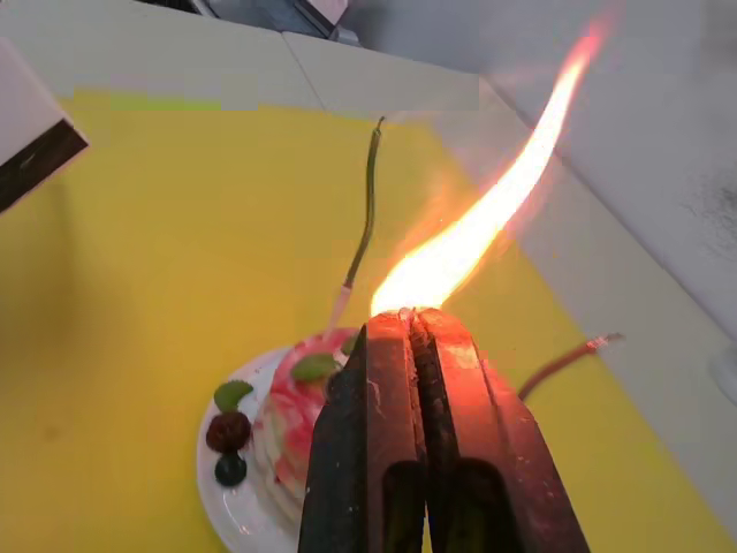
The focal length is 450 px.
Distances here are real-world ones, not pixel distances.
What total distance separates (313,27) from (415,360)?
42.17 inches

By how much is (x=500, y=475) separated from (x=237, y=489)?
171 millimetres

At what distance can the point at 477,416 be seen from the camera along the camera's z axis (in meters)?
0.065

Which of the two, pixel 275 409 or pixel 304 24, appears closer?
pixel 275 409

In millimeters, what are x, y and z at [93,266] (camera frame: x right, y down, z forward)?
(-158, -5, 254)

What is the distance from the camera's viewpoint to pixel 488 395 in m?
0.069

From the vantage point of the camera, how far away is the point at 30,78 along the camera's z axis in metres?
0.141

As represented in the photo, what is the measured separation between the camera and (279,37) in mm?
592

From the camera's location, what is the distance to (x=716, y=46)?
52.4 cm

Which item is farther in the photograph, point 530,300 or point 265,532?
point 530,300

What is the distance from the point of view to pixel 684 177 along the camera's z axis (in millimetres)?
560

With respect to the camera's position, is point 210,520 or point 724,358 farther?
point 724,358

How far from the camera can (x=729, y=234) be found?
52.4 cm

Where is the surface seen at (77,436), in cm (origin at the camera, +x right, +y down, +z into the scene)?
(-12.9, 7.2, 19.6)

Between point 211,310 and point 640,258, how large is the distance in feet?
1.781

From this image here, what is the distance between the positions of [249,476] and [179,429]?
45 mm

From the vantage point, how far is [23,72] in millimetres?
140
